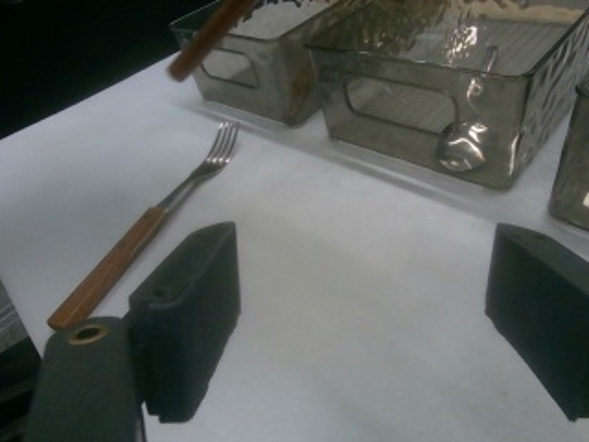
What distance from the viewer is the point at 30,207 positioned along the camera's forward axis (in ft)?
1.170

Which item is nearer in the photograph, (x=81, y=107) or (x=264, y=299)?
(x=264, y=299)

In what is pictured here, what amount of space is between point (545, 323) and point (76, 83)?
1.104 m

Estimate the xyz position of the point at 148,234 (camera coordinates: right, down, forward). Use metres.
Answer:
(-0.099, 0.009, 0.280)

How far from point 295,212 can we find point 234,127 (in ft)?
0.455

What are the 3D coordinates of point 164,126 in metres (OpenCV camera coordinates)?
(-0.127, -0.094, 0.407)

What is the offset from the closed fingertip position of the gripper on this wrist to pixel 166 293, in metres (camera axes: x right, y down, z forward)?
(-0.040, 0.006, -0.039)

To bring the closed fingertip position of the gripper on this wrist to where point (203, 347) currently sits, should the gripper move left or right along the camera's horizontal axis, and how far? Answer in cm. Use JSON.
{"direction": "left", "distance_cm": 3.5}

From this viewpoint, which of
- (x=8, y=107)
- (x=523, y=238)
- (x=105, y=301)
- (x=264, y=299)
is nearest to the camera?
(x=523, y=238)

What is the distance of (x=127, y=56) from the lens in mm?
977

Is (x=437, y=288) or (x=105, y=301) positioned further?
(x=105, y=301)

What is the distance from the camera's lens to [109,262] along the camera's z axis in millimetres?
264

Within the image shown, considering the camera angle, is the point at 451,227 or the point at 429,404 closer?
the point at 429,404

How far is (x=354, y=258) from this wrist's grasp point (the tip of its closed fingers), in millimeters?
122

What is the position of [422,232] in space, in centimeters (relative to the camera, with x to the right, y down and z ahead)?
(7.6, 0.7, 23.1)

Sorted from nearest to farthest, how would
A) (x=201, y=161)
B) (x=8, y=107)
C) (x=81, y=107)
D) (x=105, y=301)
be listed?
(x=105, y=301) → (x=201, y=161) → (x=81, y=107) → (x=8, y=107)

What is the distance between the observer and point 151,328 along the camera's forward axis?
70mm

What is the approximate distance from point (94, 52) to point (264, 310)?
0.956 metres

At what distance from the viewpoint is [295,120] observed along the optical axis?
0.346 metres

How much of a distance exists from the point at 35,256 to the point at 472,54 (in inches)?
15.95

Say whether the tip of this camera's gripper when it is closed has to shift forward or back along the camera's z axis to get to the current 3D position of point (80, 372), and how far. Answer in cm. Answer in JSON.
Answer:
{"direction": "back", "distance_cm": 5.2}

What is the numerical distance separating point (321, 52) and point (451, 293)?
0.577 ft

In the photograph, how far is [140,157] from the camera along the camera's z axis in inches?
14.74

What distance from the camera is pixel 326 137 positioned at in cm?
32.7

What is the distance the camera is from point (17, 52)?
906 millimetres

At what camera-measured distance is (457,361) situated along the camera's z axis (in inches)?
6.86

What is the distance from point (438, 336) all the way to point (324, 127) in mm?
207
